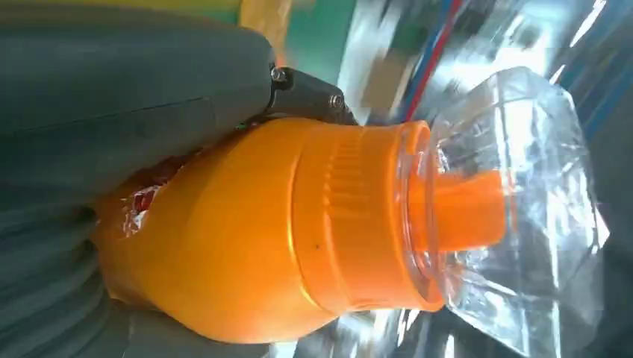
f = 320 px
The spot at (375, 118) is at a depth of 1.171 meters.
